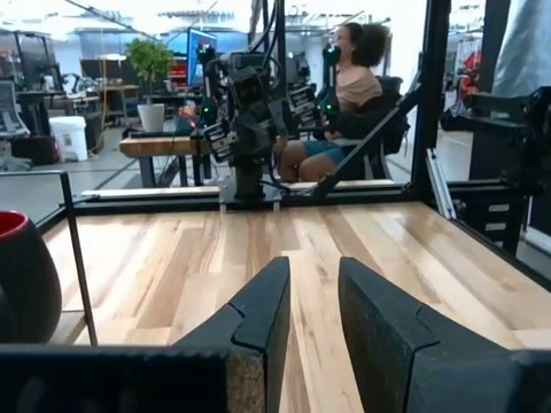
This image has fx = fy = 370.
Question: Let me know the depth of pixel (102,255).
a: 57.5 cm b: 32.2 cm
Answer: a: 57.5 cm

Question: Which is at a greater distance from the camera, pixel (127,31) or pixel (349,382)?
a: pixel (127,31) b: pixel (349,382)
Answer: a: pixel (127,31)

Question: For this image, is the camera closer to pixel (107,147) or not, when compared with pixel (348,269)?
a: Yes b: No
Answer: b: No

